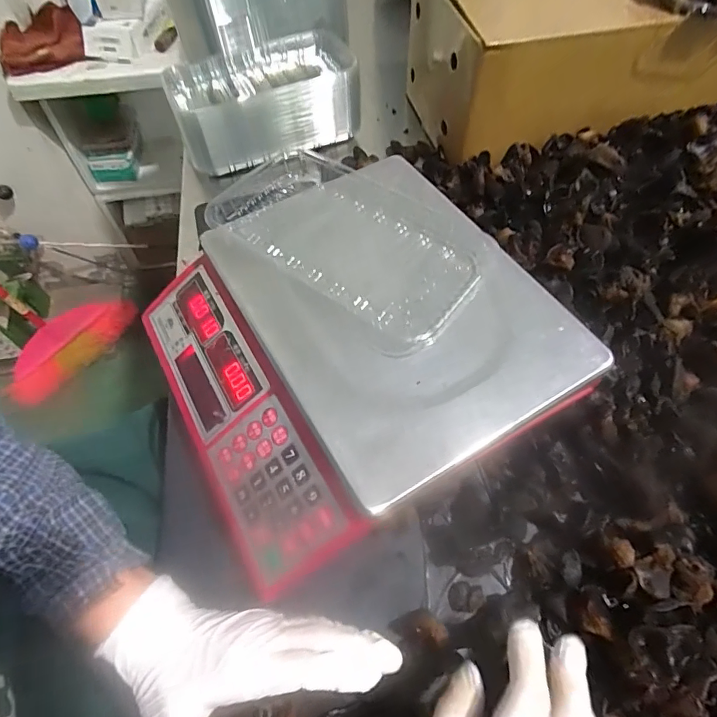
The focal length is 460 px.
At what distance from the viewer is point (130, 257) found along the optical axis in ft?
4.525

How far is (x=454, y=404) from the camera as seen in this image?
1.048 feet

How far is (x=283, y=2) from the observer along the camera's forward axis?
0.573 m

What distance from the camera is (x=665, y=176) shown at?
1.396 feet

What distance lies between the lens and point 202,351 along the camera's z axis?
40.9cm

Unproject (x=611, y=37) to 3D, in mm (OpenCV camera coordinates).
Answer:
(257, -326, 464)

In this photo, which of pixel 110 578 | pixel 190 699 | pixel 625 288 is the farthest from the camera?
pixel 625 288

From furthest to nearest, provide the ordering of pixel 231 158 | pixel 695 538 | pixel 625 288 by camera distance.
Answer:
pixel 231 158 → pixel 625 288 → pixel 695 538

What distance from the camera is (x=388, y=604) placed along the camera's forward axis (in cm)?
35.5

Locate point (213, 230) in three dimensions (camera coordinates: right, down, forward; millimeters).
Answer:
(-130, -116, 411)

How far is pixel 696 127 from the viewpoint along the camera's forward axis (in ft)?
1.366

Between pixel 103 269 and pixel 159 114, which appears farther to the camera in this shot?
pixel 103 269

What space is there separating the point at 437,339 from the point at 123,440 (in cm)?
34.8

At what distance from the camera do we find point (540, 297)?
0.359 m

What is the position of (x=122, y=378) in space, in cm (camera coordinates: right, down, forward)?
(-70.4, 5.8, 136.3)

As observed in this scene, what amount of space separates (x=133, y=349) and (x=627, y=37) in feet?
4.375

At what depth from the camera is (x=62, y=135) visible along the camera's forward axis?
1089 millimetres

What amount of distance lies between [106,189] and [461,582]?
4.278 feet

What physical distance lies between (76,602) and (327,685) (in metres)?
0.164

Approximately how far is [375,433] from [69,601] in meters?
0.219

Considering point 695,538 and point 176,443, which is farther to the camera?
point 176,443

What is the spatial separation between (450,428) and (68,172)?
1.266 meters
